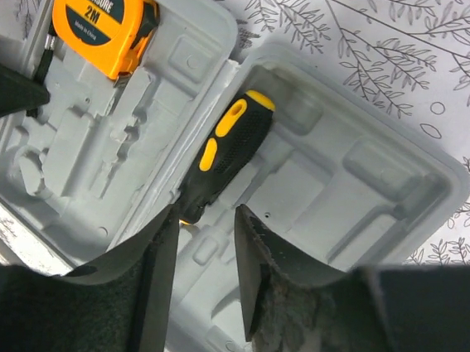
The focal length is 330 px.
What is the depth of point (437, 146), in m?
0.16
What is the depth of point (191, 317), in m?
0.22
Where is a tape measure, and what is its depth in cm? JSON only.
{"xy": [104, 13], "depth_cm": 17.9}
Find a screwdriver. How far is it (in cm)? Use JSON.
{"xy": [236, 137], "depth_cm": 16.7}
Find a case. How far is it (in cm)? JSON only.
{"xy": [340, 179], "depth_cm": 16.9}
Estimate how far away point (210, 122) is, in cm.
17.5
